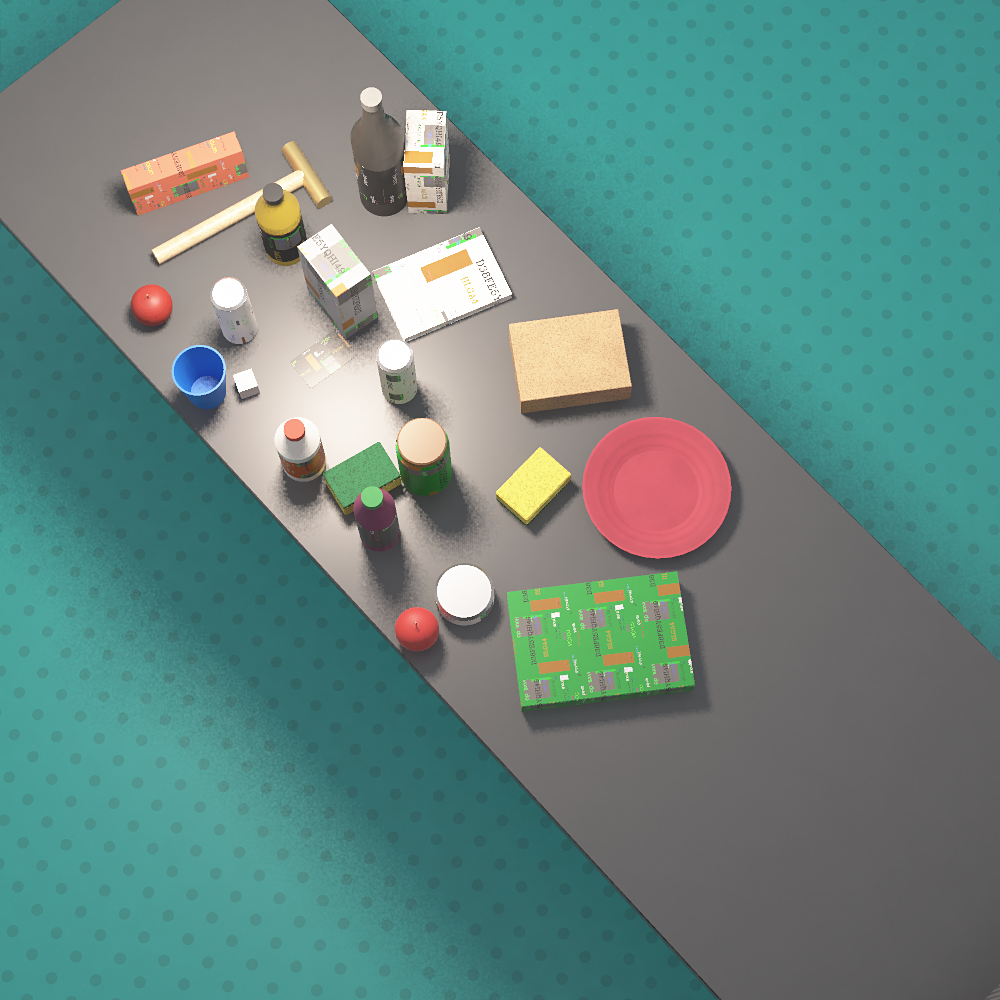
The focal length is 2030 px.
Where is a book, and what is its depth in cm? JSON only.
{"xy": [600, 641], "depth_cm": 285.5}
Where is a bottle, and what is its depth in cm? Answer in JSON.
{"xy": [378, 157], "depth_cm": 291.3}
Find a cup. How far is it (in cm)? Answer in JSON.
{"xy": [201, 375], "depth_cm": 300.8}
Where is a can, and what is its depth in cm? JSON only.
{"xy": [397, 371], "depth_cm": 287.5}
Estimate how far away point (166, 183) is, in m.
3.038
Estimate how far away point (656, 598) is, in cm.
287.3
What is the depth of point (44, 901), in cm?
337.9
